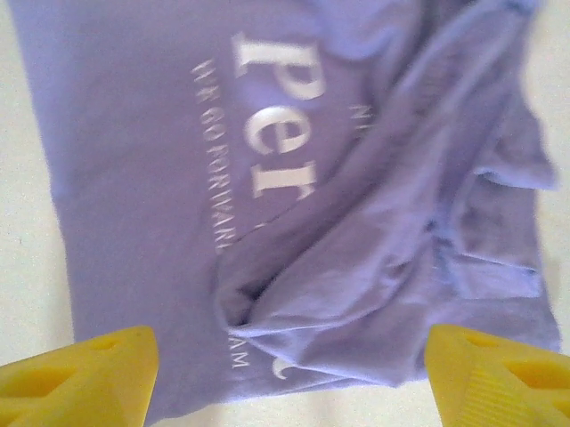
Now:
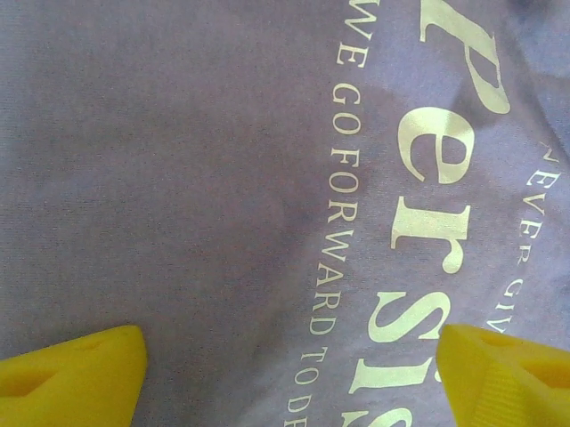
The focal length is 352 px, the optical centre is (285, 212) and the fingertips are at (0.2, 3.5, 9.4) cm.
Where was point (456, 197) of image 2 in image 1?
[300, 157]
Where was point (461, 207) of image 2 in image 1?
[305, 163]
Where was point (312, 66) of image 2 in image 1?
[183, 107]
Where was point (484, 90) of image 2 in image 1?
[304, 87]
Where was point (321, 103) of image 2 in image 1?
[194, 127]
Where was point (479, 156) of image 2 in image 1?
[312, 127]
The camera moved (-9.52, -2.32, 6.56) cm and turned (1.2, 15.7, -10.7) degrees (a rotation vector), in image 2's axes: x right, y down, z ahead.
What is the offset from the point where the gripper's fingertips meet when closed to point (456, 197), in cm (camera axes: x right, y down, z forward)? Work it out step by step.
In image 1: (300, 157)
Lens distortion: small
Corrected for the turn = (300, 157) rotated by (-1.2, -15.7, 10.7) degrees = (212, 158)
Parallax in x = 212 - 456 = -244 px
Pixels from centre = 212 - 285 = -73 px
Depth = (focal length * move right - pixels from centre * move ahead) / parallax = (352 * (-9.52) - (-73) * 6.56) / (-244) = (-3351.04 - (-478.88)) / (-244) = -2872.16 / (-244) = 11.8 cm
Right of the camera = (x - centre x) * depth / focal length = (456 - 285) * 11.8 / 352 = 5.7 cm
Down from the camera = (y - centre y) * depth / focal length = (197 - 212) * 11.8 / 352 = -0.5 cm
From the fingertips = (right, down, depth) - fingertips = (5.7, -0.5, 11.8) - (0.2, 3.5, 9.4) = (5.5, -4.0, 2.4) cm
Between the fingers? no
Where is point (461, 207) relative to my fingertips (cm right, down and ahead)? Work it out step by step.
In image 1: (305, 163)
Lens distortion: small
Corrected for the turn = (305, 163) rotated by (-1.2, -15.7, 10.7) degrees = (216, 165)
Parallax in x = 216 - 461 = -245 px
Pixels from centre = 216 - 285 = -69 px
Depth = (focal length * move right - pixels from centre * move ahead) / parallax = (352 * (-9.52) - (-69) * 6.56) / (-245) = (-3351.04 - (-452.64)) / (-245) = -2898.4 / (-245) = 11.8 cm
Right of the camera = (x - centre x) * depth / focal length = (461 - 285) * 11.8 / 352 = 5.9 cm
Down from the camera = (y - centre y) * depth / focal length = (207 - 212) * 11.8 / 352 = -0.2 cm
From the fingertips = (right, down, depth) - fingertips = (5.9, -0.2, 11.8) - (0.2, 3.5, 9.4) = (5.7, -3.7, 2.4) cm
Between the fingers? no
